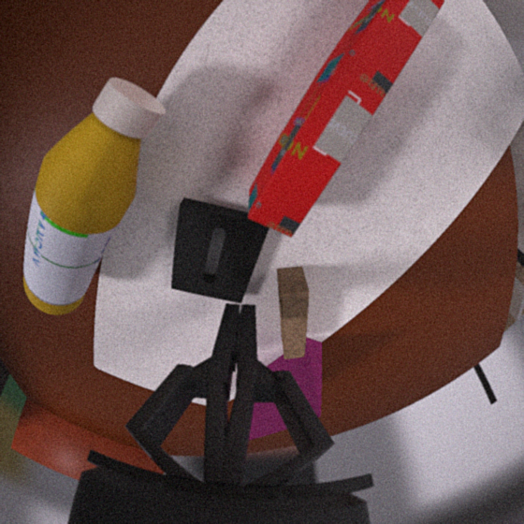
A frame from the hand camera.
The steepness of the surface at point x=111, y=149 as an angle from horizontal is 43 deg.
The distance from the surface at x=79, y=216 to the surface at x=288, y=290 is 12 cm.
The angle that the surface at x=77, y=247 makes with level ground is 39 deg.
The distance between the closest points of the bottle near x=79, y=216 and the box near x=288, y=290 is 10 cm.
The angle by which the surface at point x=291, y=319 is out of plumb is 90 deg.
